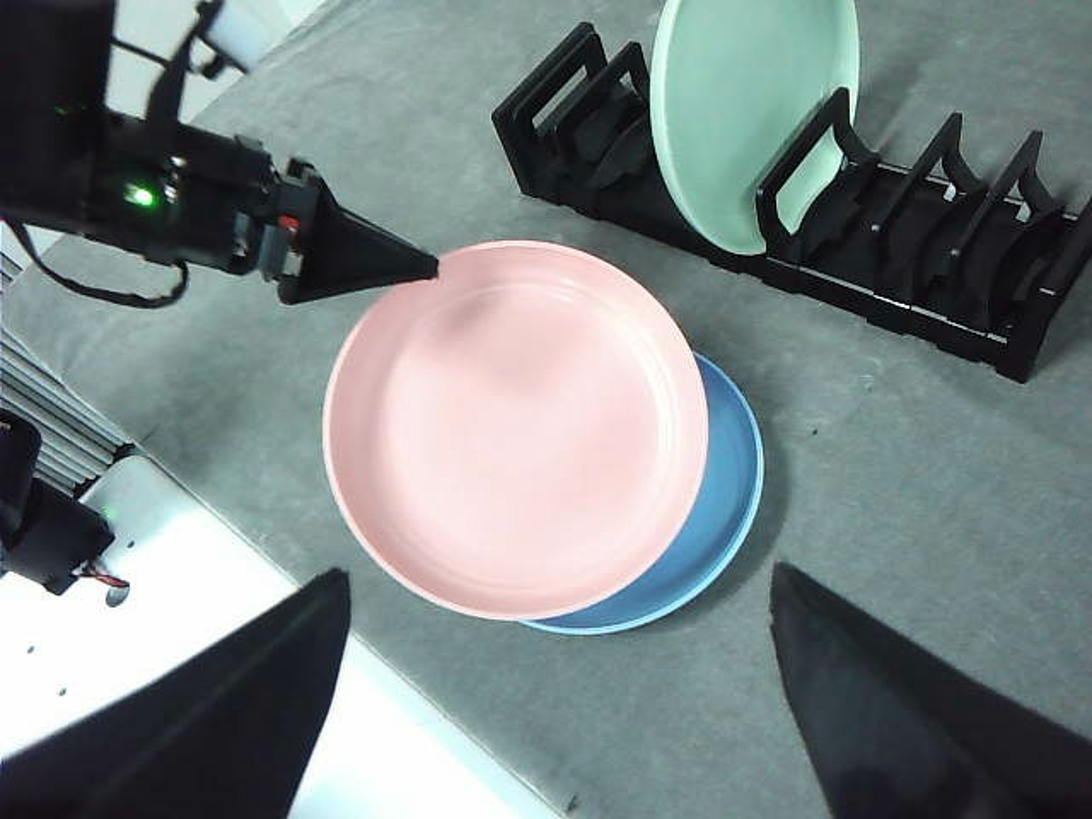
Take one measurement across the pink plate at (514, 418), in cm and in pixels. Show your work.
Actual size ≈ 19.7 cm
Edges: (359, 537), (675, 326)
Size in pixels = √((675 - 359)² + (537 - 326)²) = 380 px
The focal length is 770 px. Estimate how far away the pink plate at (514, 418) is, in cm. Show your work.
Depth = focal length × actual size / size in pixels = 770 × 19.7 / 380 = 39.9 cm
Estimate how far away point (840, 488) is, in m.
0.437
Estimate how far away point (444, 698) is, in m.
0.437
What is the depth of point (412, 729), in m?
0.434
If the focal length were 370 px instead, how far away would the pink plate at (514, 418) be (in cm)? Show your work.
Depth = focal length × actual size / size in pixels = 370 × 19.7 / 380 = 19.2 cm
